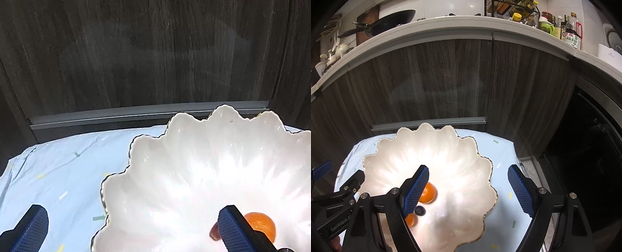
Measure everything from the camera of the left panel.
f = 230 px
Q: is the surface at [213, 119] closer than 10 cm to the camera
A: no
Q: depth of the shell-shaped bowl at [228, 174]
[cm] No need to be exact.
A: 28
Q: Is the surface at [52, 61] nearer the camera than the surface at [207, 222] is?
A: no
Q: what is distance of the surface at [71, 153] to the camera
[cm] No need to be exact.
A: 33
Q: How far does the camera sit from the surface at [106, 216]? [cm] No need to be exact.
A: 19
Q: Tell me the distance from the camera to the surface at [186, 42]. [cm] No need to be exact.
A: 41
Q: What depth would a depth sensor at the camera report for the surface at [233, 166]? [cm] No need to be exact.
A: 28
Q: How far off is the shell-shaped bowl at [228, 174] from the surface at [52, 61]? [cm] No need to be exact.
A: 38
